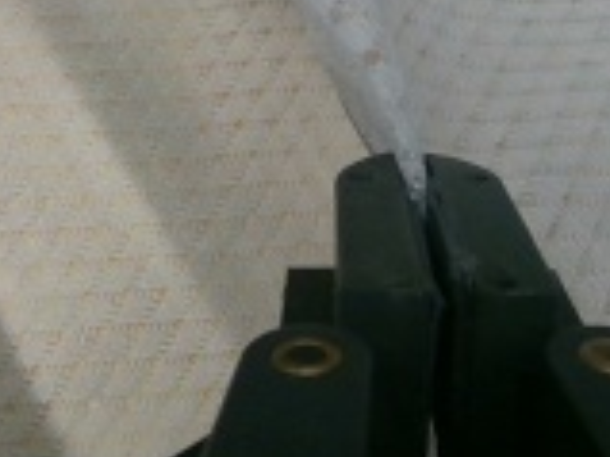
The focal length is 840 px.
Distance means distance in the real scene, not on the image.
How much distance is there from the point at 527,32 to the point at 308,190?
64 mm

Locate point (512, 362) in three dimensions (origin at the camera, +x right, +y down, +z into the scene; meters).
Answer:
(0.020, 0.013, 0.080)

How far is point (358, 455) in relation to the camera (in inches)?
2.50

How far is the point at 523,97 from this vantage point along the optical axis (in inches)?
7.17

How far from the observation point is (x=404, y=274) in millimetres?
84

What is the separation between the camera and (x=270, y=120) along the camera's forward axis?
173 millimetres

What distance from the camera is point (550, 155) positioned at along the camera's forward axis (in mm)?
179

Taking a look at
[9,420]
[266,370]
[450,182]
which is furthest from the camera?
[9,420]

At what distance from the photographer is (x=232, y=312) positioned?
0.543 ft

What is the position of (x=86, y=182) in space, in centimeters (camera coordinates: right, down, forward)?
(-4.5, -1.0, 17.2)

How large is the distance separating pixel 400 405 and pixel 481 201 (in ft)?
0.092

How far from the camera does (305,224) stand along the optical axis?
0.554 feet

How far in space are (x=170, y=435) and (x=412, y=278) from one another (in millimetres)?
84

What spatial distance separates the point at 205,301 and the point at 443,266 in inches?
3.38

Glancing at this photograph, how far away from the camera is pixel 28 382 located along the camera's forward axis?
0.162 m

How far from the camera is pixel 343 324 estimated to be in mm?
82

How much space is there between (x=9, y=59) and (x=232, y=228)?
0.196 feet

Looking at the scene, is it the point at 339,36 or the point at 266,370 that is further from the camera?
the point at 339,36

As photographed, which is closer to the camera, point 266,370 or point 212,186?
point 266,370

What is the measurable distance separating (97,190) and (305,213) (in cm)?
4.3

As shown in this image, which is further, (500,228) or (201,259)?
(201,259)

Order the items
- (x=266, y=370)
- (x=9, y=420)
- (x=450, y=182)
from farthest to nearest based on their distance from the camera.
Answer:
(x=9, y=420), (x=450, y=182), (x=266, y=370)

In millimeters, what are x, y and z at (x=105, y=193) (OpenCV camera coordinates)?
(-40, -7, 171)
